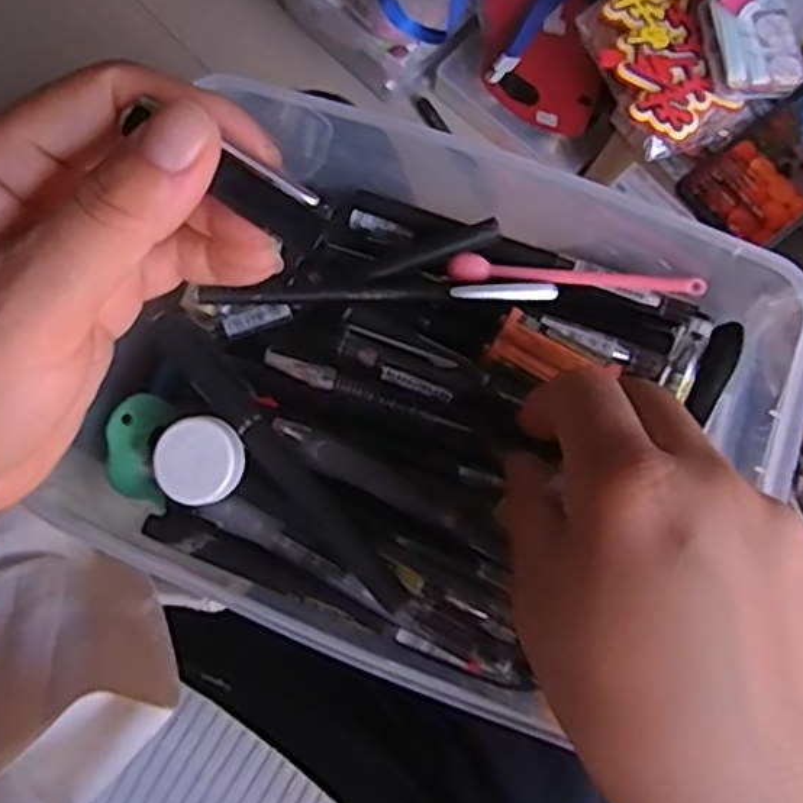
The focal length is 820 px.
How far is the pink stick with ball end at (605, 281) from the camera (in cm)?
32.2
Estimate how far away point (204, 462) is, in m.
0.277
